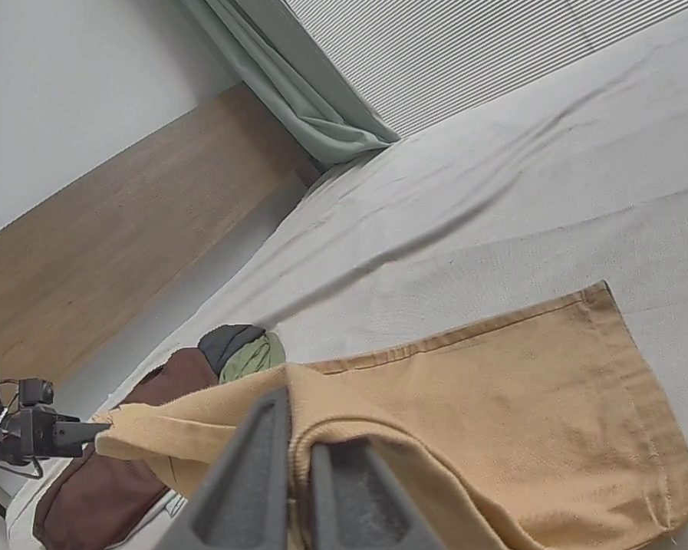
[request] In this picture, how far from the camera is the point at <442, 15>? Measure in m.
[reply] The point at <442, 15> sits about 0.981 metres away.
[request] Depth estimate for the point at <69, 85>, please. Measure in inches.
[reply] 36.0 inches, roughly.
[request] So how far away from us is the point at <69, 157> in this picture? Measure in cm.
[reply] About 92.0 centimetres.
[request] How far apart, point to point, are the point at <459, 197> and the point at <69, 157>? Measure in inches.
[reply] About 40.1 inches, straight-line.
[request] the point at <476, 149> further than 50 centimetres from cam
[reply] Yep
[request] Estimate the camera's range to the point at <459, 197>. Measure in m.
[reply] Roughly 0.676 metres from the viewpoint.
